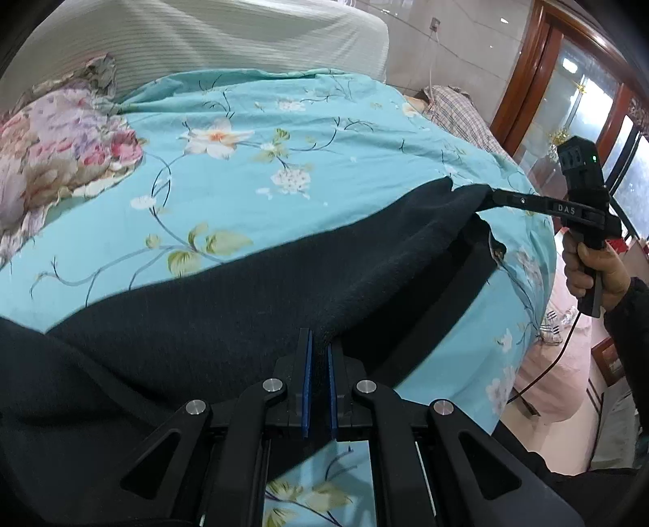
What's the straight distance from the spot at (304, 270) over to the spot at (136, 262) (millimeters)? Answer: about 171 millimeters
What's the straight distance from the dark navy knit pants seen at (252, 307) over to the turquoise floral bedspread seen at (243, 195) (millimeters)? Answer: about 164 millimeters
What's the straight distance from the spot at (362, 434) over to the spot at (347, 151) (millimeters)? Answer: about 391 millimeters
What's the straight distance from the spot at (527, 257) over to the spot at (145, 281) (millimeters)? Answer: about 510 millimeters
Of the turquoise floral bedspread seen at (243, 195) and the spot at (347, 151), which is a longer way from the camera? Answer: the spot at (347, 151)
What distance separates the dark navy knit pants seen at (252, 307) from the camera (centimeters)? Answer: about 18.3 centimeters
